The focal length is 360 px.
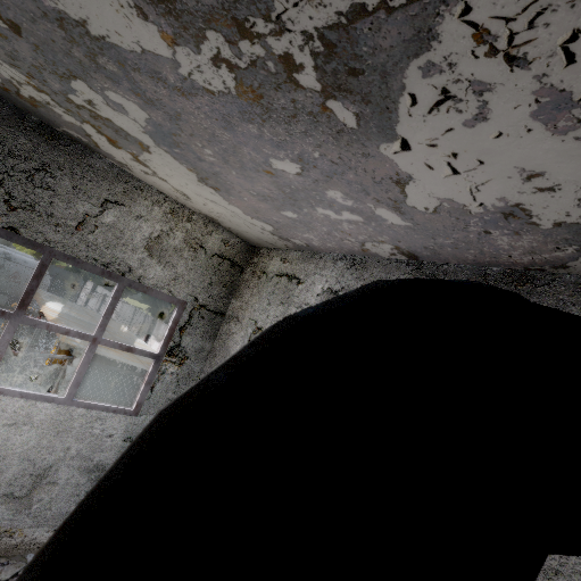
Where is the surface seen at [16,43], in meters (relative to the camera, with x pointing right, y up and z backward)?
(-2.84, 2.56, -3.52)

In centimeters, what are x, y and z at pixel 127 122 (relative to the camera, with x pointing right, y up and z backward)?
(-205, 213, -439)

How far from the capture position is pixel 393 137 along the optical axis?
288 centimetres

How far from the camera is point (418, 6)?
181 centimetres

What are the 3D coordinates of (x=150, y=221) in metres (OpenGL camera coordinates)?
(-2.73, 1.36, -6.88)

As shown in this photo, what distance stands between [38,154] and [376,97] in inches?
221

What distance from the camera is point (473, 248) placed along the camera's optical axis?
435 cm

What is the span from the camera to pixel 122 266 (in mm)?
6669

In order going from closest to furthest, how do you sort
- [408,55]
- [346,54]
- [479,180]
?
1. [408,55]
2. [346,54]
3. [479,180]

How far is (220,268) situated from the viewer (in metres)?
8.04

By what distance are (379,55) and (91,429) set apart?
7.46 m

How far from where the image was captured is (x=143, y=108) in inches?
153

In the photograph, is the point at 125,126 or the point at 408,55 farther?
the point at 125,126

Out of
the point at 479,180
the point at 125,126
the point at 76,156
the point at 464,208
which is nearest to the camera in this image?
the point at 479,180

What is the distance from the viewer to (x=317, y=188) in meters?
4.28

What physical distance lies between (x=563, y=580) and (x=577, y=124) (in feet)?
12.2

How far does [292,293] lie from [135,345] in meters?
8.96

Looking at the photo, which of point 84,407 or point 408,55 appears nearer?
point 408,55

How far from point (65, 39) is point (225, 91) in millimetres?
1610

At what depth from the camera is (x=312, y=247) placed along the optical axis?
683cm

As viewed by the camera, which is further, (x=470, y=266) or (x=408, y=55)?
(x=470, y=266)

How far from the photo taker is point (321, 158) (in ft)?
11.8

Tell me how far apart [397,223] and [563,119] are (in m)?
2.27
